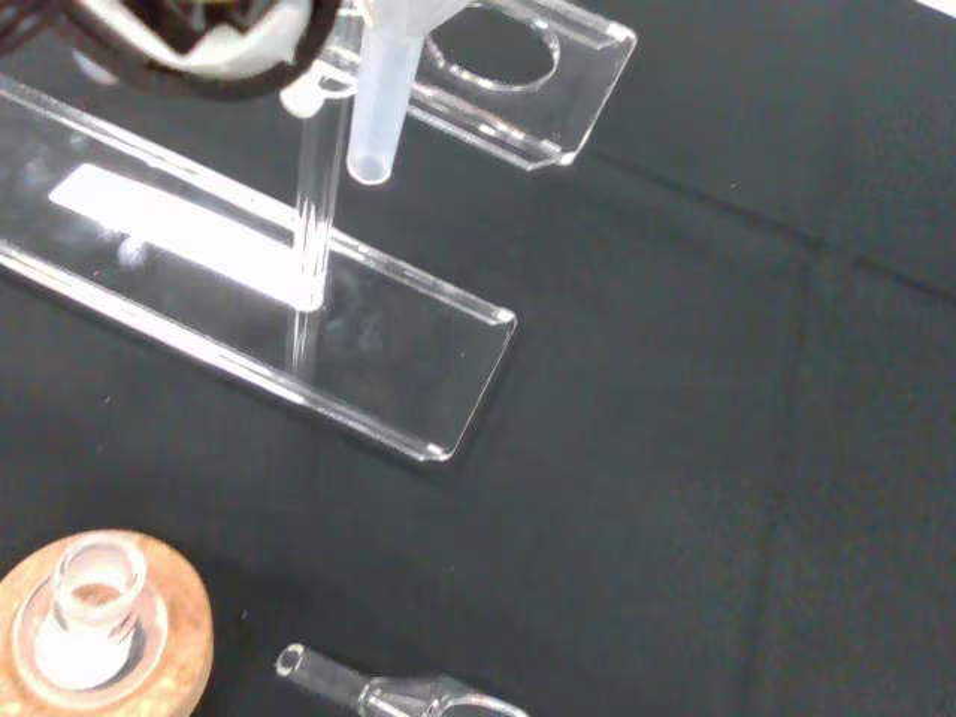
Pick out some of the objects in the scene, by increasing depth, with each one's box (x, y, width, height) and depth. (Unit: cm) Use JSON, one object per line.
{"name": "clear glass tube", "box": [293, 18, 67, 294], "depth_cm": 35.9}
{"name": "clear acrylic stand", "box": [0, 0, 635, 462], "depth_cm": 45.7}

